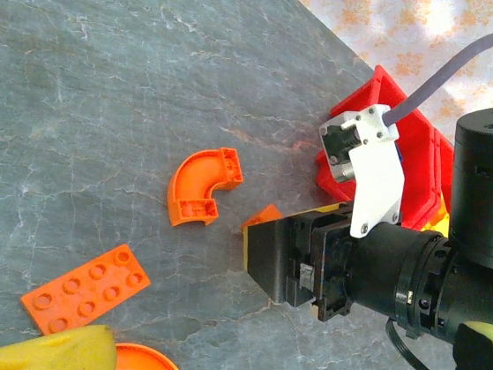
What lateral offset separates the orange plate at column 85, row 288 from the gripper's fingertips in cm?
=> 11.7 centimetres to the left.
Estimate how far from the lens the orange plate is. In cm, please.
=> 20.4 centimetres or so.
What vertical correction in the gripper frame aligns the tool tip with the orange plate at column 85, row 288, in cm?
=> It's 5.7 centimetres down.
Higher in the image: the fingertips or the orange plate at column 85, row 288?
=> In the image, the orange plate at column 85, row 288 appears higher than the fingertips.
